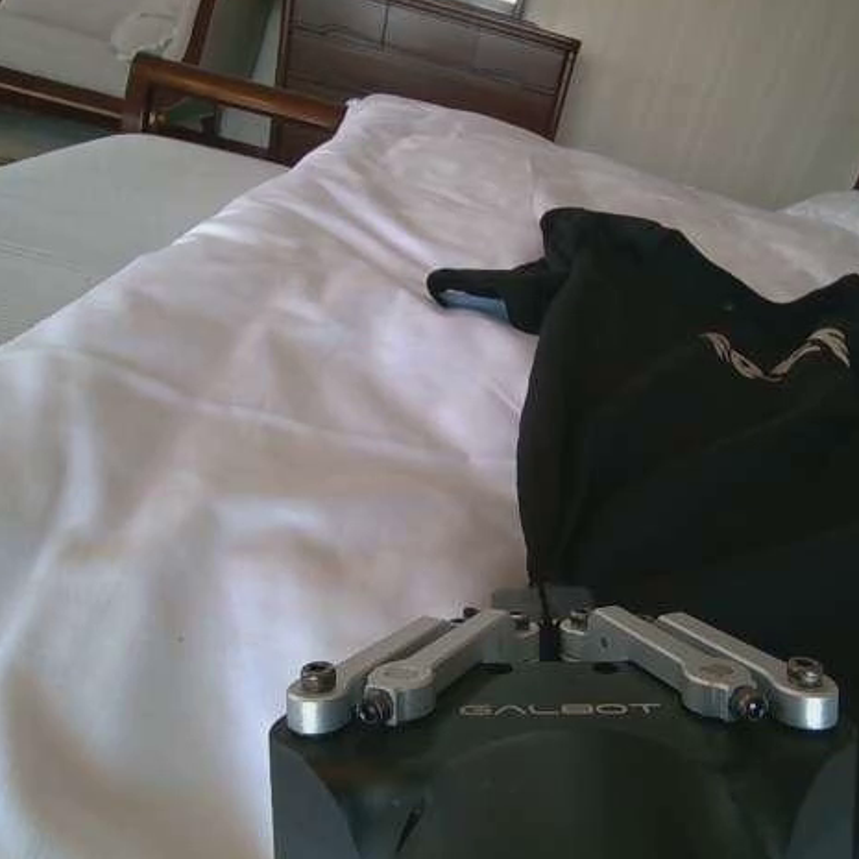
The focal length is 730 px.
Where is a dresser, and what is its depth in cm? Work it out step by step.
Location: (357, 36)
Opposite edges: (284, 28), (570, 76)
Size in pixels = sqrt((570 - 284)^2 + (76 - 28)^2) = 290 px
True size: about 112.3 cm
Depth = focal length * true size / size in pixels = 730 * 112.3 / 290 = 282.7 cm
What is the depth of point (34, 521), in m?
0.236
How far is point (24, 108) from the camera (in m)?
2.922
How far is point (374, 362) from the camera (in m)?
0.399
